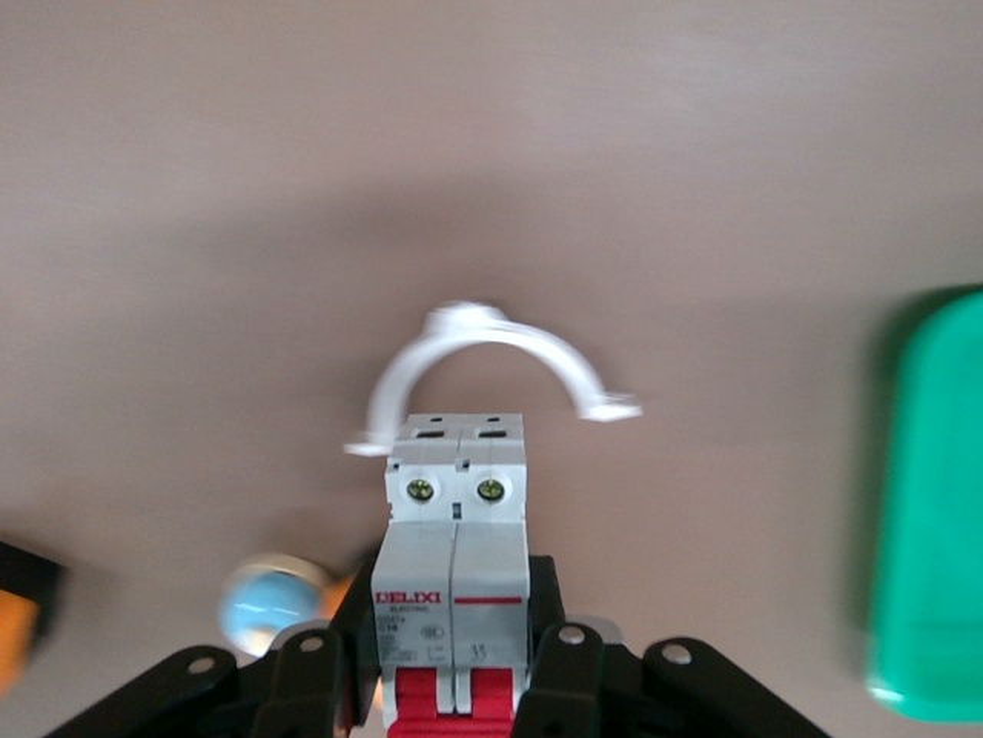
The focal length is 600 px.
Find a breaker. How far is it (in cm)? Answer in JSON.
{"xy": [455, 572], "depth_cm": 13.5}
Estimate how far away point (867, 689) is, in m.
0.387
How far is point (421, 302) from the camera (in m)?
0.317
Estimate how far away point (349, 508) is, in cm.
36.6
